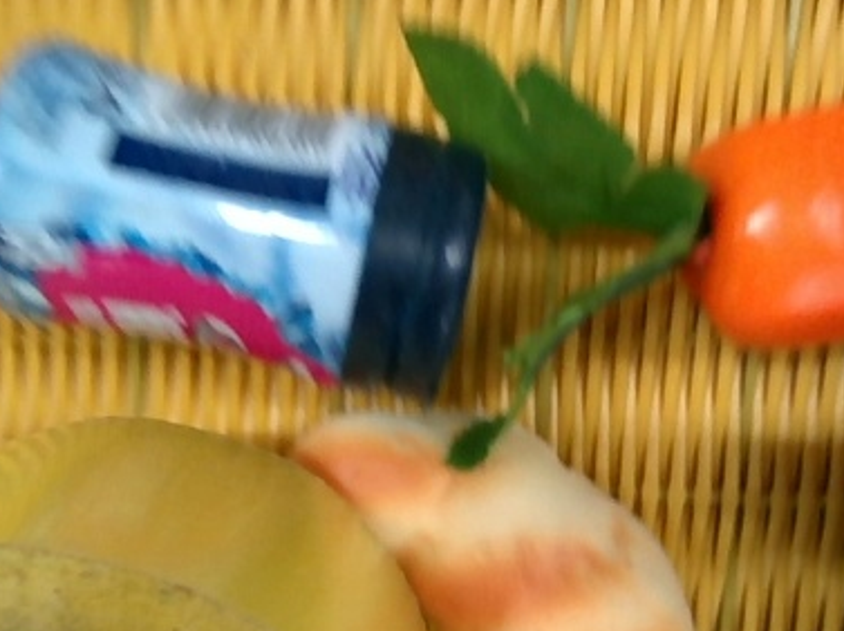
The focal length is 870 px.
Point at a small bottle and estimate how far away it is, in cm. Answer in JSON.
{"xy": [151, 206], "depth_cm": 13.3}
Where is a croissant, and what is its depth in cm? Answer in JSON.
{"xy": [554, 600], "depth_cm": 15.6}
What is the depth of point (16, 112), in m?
0.131
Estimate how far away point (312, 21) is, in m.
0.172
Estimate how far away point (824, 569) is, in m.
0.191
